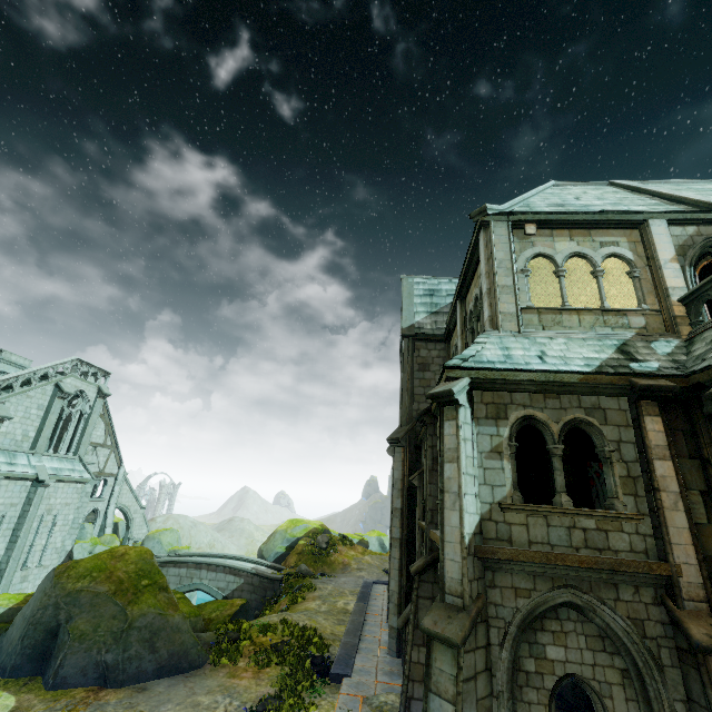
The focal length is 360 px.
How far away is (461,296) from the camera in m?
14.7

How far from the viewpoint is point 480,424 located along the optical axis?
7.70 metres

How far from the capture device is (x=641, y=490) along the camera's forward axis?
22.8 ft

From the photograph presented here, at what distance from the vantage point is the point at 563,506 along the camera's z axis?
6.97 metres

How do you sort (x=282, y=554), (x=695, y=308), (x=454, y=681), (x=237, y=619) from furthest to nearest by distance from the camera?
(x=282, y=554) > (x=237, y=619) > (x=695, y=308) > (x=454, y=681)

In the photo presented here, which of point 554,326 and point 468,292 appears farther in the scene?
point 468,292

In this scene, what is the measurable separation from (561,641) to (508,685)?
1241 mm

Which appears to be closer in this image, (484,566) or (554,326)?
(484,566)

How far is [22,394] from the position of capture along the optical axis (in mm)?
21625

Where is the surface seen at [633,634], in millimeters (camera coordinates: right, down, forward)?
(4821, 4841, 6184)

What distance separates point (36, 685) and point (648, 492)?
17547 mm

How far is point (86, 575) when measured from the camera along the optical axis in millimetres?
13188

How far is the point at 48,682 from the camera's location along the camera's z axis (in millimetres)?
10734

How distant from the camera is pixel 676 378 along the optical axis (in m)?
7.38

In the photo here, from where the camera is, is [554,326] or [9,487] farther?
[9,487]

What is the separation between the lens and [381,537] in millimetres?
41156

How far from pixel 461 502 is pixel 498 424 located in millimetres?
1899

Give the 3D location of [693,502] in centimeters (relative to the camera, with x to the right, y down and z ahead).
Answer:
(648, 281, 684)

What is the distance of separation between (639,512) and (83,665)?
52.9ft

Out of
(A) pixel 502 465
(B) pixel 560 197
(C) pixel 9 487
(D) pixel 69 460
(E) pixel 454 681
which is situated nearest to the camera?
(E) pixel 454 681

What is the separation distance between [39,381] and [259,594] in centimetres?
2065

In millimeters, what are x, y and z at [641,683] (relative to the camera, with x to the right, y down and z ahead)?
(4872, 5594, 6078)

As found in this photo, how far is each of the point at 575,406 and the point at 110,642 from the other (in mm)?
15743
